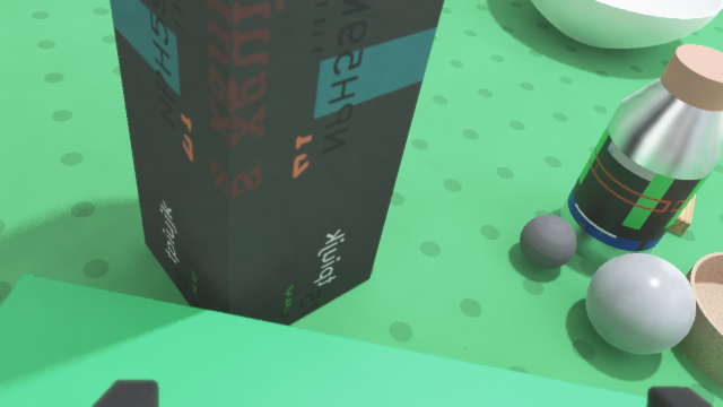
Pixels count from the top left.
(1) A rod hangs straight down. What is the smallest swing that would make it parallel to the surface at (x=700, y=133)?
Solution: 29°.
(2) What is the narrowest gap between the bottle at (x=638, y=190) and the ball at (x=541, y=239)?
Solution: 0.9 cm.
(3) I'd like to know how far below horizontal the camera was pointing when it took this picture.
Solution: 44°.
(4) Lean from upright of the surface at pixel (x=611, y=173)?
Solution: 0°.
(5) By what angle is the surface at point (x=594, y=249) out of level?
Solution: 90°.
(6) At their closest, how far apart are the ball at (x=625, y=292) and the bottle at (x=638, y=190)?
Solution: 1.7 cm.
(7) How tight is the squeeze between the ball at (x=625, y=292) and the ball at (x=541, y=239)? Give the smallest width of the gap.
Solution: 1.5 cm.
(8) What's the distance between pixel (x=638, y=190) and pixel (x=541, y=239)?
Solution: 4.7 cm.
